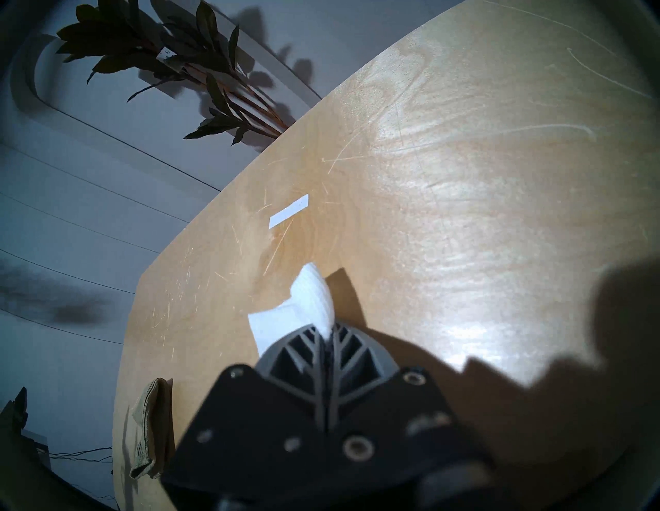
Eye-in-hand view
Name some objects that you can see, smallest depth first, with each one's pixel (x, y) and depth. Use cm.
1. white paper strip: [300, 204]; 17.4 cm
2. beige folded cloth: [155, 445]; 20.0 cm
3. green leafy plant: [236, 105]; 121.8 cm

